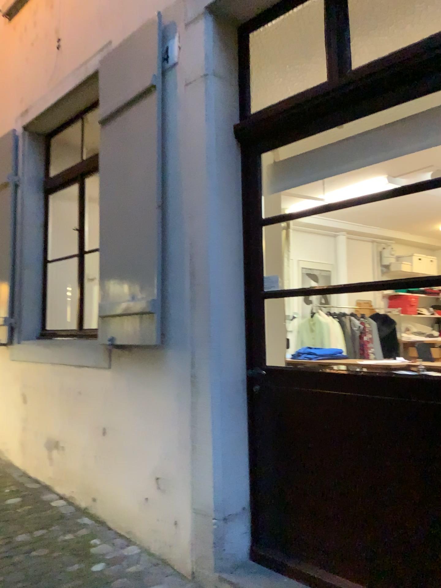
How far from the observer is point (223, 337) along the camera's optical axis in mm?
2311

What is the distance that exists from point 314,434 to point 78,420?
5.68 ft

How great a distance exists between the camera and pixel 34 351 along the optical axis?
12.1 feet

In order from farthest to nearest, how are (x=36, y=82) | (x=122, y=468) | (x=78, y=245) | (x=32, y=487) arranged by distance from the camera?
(x=36, y=82) → (x=78, y=245) → (x=32, y=487) → (x=122, y=468)

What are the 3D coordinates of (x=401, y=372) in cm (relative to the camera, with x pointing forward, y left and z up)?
(187, -70, -32)

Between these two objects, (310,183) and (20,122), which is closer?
(310,183)

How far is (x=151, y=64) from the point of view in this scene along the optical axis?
2.62 meters

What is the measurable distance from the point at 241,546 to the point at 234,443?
1.58 feet

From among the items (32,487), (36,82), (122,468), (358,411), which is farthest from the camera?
(36,82)

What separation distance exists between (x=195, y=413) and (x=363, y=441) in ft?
2.64

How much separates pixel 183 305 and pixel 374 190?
1.05m

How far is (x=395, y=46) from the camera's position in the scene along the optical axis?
1.95 metres

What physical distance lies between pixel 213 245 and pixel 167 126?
715 mm

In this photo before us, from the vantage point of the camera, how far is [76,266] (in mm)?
3732

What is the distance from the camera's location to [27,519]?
2.88 meters

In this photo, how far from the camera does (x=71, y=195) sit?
3902mm

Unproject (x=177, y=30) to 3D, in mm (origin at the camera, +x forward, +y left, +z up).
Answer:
(2580, 225, 1360)

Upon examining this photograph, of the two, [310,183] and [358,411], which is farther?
[310,183]

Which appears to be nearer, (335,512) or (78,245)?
(335,512)

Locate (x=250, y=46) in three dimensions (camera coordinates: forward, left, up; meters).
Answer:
(2.52, -0.16, 1.25)

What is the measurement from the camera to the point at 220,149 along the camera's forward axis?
2406mm

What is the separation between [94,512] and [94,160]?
8.04 ft

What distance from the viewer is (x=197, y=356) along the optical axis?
237 centimetres
